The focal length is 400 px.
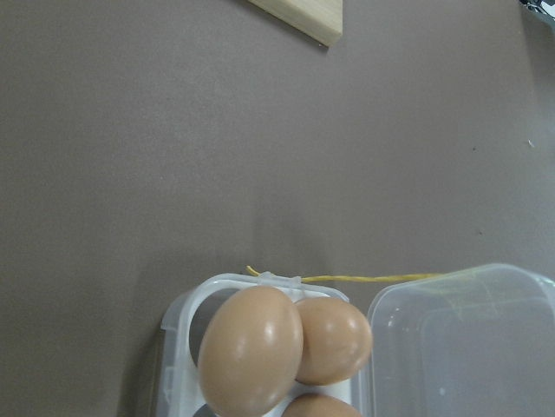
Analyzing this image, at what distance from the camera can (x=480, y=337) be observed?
0.190 metres

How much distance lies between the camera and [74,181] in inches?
7.81

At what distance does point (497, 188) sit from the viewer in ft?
1.426

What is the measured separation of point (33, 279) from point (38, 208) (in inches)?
1.28

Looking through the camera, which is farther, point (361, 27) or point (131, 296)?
point (361, 27)

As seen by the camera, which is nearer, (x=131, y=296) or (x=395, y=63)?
(x=131, y=296)

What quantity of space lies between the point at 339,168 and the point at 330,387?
16.1 centimetres

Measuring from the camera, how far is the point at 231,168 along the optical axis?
251 millimetres

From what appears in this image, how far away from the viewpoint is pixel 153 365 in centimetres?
19.5

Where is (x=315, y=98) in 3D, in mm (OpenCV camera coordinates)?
(29, -87, 313)

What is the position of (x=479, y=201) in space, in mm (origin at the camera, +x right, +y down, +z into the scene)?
(203, -9, 406)

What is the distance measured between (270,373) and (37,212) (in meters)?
0.128

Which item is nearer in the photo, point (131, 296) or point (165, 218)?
point (131, 296)

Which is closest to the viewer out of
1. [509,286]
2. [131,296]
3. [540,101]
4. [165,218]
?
[509,286]

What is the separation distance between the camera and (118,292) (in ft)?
0.641

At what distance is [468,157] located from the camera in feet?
1.375

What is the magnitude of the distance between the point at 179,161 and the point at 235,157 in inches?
1.48

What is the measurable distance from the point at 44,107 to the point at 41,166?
0.032 metres

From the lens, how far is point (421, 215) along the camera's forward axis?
0.347 metres

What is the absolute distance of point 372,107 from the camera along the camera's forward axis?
0.351 metres

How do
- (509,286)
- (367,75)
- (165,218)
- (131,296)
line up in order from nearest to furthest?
(509,286) → (131,296) → (165,218) → (367,75)

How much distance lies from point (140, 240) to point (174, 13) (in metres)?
0.152

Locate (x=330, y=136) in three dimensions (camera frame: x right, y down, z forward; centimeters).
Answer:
(4.1, -5.7, 31.1)
